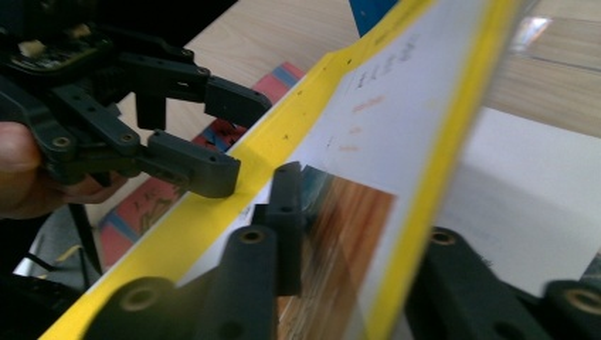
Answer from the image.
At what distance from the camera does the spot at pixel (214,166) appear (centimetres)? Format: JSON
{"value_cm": 13.0}

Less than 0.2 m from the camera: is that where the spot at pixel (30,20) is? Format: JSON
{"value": true}

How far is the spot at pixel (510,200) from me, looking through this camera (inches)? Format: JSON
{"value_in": 6.5}

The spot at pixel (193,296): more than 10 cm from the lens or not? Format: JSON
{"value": false}

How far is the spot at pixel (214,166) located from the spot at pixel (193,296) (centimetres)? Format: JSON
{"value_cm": 7.6}

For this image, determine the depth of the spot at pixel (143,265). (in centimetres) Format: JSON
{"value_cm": 14.2}

